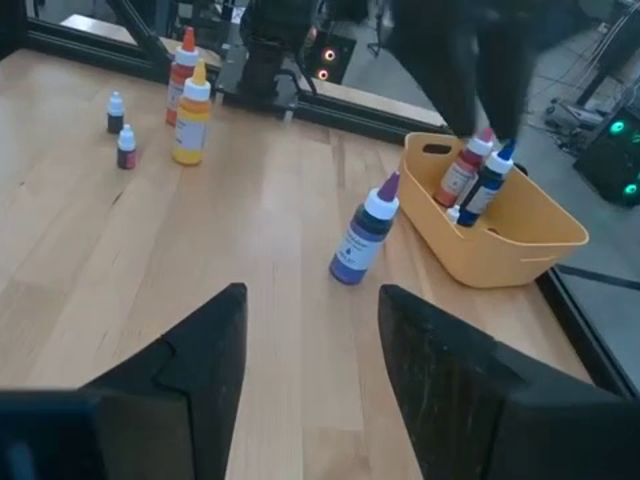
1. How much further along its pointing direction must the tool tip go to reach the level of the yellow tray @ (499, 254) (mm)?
284 millimeters.
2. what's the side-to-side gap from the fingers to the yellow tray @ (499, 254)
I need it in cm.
20.6 centimeters right.
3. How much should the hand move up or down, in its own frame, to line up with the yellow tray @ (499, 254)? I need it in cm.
10.4 centimeters down.
